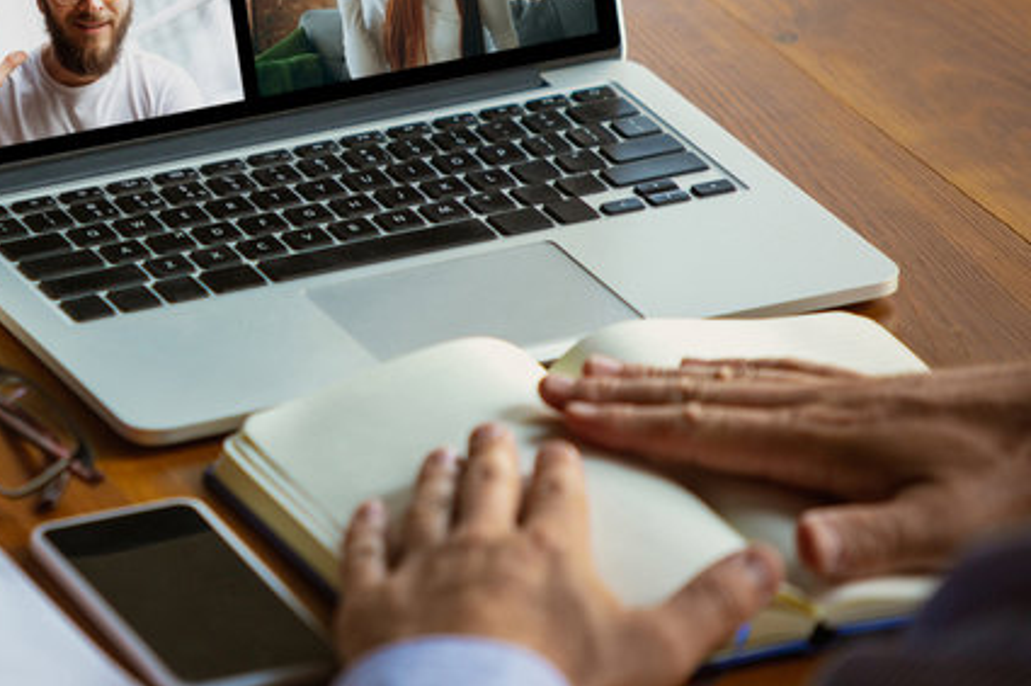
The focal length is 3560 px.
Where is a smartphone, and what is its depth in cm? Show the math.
Position in the image: (185, 602)
Endpoints: (40, 524), (321, 679)
Size in pixels = √((321 - 40)² + (679 - 524)²) = 321 px
True size ≈ 10.7 cm
Depth = focal length × true size / size in pixels = 3560 × 10.7 / 321 = 118.7 cm
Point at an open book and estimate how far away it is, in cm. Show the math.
Position in the image: (624, 495)
Endpoints: (231, 437), (930, 582)
Size in pixels = √((930 - 231)² + (582 - 437)²) = 714 px
True size ≈ 24.5 cm
Depth = focal length × true size / size in pixels = 3560 × 24.5 / 714 = 122.2 cm
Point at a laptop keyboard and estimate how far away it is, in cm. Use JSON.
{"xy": [348, 202], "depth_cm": 141.9}
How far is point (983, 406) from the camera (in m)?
1.207
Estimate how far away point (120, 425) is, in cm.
128.1
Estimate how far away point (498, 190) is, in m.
1.428
